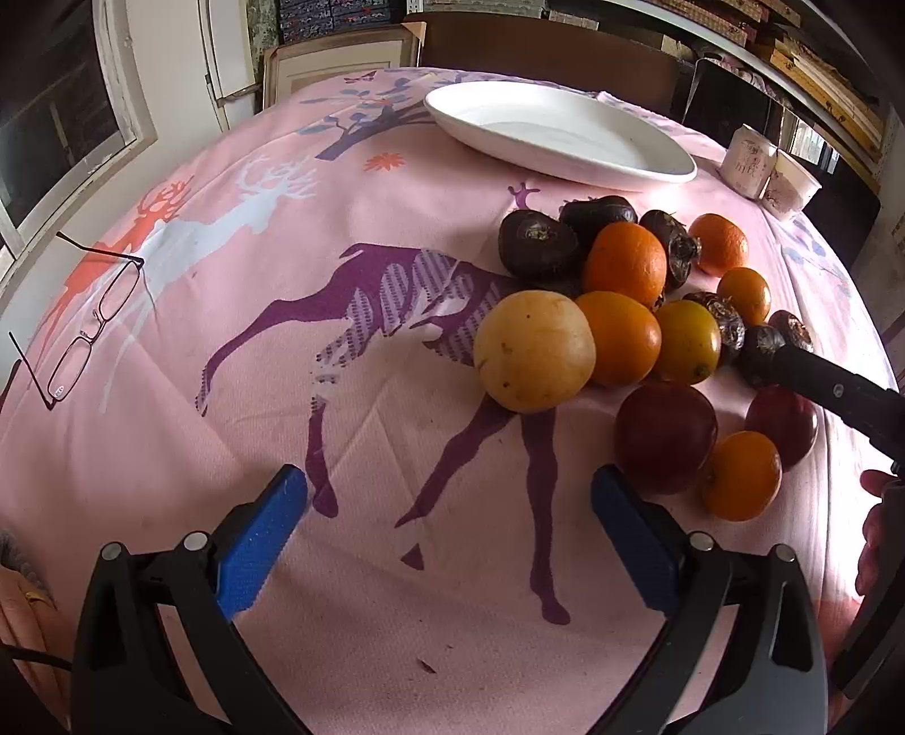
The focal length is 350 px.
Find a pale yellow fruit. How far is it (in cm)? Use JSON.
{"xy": [535, 353], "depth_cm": 10.2}
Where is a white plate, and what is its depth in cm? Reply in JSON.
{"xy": [551, 131], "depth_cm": 28.4}
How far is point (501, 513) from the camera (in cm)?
10.9
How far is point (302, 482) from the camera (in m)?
0.11
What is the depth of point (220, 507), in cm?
10.3
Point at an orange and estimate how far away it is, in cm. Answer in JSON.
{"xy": [626, 261], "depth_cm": 12.5}
